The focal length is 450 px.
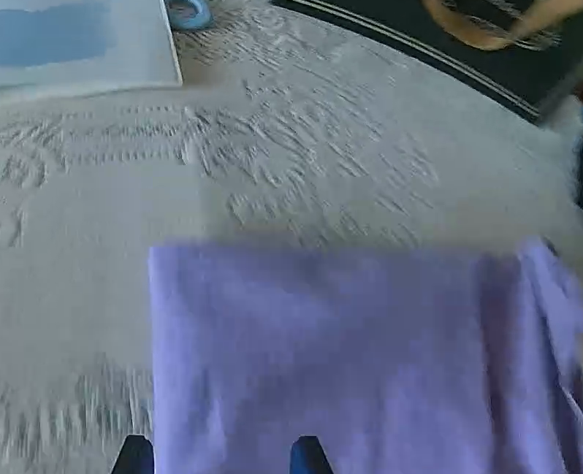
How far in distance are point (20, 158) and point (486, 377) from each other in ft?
0.986

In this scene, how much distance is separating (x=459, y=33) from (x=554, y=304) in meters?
0.268

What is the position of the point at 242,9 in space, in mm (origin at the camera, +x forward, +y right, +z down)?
(365, -35, -205)

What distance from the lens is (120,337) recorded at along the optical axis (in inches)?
7.69

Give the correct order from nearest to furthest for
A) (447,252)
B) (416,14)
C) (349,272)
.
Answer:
(349,272) → (447,252) → (416,14)

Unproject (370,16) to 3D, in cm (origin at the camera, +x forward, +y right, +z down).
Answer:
(38.8, 8.1, -21.2)

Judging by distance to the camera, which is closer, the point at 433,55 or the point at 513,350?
the point at 513,350

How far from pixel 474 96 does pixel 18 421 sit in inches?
18.99

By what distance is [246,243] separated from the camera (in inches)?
9.65

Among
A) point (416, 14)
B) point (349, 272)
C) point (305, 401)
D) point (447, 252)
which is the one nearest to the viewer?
point (305, 401)

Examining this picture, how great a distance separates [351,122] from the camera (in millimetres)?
331

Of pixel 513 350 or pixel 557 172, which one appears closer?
pixel 513 350

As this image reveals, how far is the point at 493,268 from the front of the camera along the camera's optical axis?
0.290 metres

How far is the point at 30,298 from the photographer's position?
0.188 meters

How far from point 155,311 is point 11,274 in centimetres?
7.7

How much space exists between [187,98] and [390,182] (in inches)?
5.82

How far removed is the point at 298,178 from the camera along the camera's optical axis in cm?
28.3

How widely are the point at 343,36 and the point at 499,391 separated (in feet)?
1.068

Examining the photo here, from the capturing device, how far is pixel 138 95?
273mm

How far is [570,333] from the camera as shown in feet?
0.846

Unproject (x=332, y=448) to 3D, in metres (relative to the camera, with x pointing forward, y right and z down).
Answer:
(0.195, 0.022, 0.098)

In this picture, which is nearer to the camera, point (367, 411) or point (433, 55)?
point (367, 411)

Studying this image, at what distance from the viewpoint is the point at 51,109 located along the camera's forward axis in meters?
0.246
